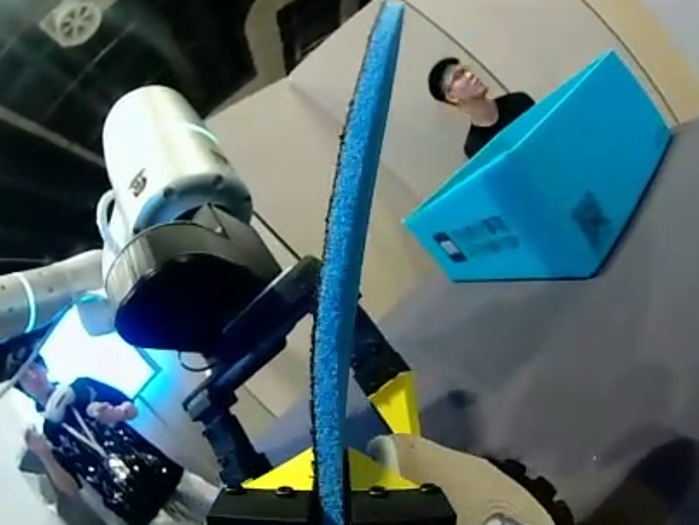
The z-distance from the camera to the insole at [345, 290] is 8.1 cm.
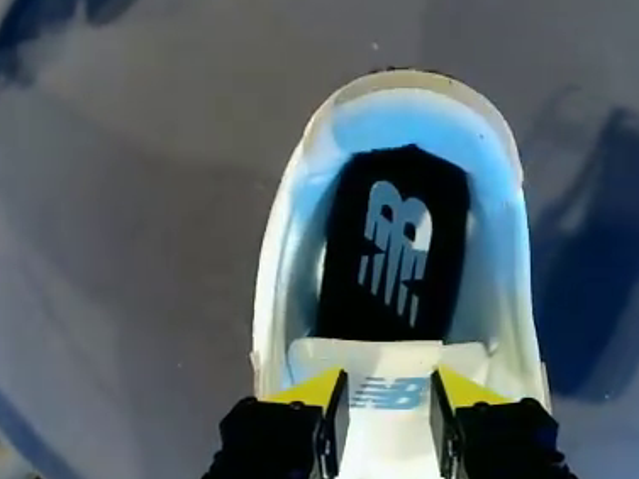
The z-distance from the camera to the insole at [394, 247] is 14.6 cm.
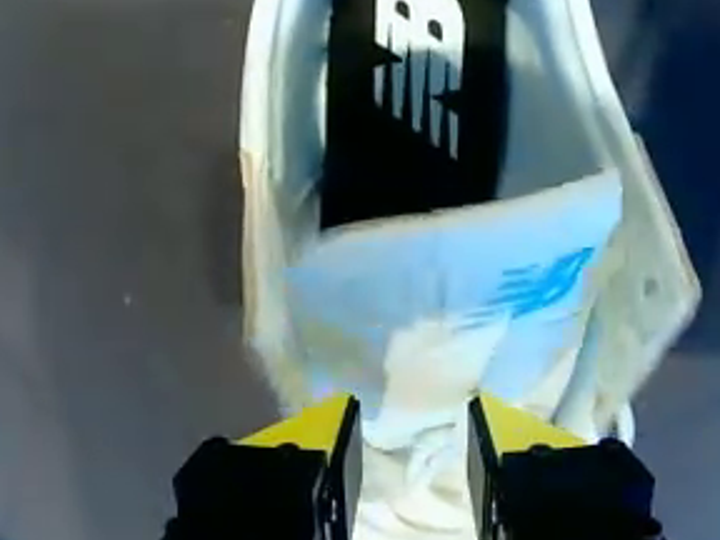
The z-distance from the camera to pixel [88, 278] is 21.7 cm.
